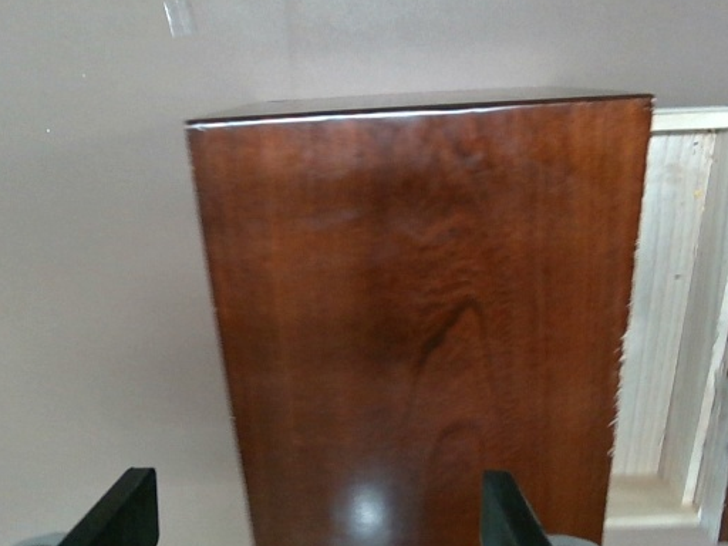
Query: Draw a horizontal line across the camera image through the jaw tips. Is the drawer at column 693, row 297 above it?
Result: Yes.
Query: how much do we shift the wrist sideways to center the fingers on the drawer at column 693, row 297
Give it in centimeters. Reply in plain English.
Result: Measured left/right from the fingertips, the drawer at column 693, row 297 sits 26.8 cm to the right.
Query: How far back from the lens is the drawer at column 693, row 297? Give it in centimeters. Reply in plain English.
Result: The camera is separated from the drawer at column 693, row 297 by 41.9 cm.
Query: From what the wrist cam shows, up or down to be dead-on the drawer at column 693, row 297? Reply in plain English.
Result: To aim directly at the drawer at column 693, row 297, the end effector must shift, in its own camera frame, up.
